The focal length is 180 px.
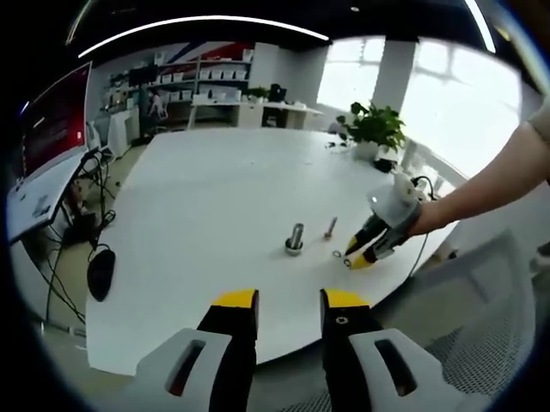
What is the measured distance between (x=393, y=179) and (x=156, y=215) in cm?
101.3

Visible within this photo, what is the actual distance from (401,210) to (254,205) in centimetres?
34.1

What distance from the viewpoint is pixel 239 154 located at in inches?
28.36

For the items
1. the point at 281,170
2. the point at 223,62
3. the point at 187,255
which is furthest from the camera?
the point at 223,62

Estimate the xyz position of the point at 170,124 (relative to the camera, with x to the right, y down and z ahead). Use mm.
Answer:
(-3004, -2224, 3673)

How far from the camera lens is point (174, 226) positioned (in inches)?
13.91

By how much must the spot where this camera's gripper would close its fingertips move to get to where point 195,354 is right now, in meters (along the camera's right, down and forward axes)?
(-0.033, 0.007, -0.076)

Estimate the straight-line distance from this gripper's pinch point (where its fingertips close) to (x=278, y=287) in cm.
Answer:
18.9

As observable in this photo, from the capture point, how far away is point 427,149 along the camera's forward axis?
6.708 feet

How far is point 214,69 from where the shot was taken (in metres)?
3.637

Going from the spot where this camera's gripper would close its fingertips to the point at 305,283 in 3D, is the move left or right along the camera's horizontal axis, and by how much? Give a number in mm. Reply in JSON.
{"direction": "right", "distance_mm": 38}

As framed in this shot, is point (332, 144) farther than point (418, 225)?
Yes

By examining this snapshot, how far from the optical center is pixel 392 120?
32.34 inches

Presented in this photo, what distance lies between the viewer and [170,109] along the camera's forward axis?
3.773 metres

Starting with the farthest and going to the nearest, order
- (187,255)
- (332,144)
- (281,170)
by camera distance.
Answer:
(332,144), (281,170), (187,255)

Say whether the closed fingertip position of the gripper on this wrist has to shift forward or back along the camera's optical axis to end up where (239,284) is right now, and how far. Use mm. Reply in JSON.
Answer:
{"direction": "forward", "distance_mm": 159}

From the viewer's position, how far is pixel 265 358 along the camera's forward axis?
19.1 cm

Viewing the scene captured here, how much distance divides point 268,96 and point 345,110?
1.675 meters

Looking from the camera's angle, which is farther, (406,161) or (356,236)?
(406,161)

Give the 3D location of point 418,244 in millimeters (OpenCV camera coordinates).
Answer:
(403, 106, 444)

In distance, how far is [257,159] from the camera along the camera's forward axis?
70.5cm

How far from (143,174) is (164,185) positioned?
15.0 cm

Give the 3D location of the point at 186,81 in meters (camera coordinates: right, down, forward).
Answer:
(-2.742, -3.500, 3.530)

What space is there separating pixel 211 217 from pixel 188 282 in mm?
174

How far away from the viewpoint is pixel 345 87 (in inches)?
126.35

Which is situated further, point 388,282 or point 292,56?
point 292,56

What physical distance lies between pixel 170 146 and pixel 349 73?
157.74 inches
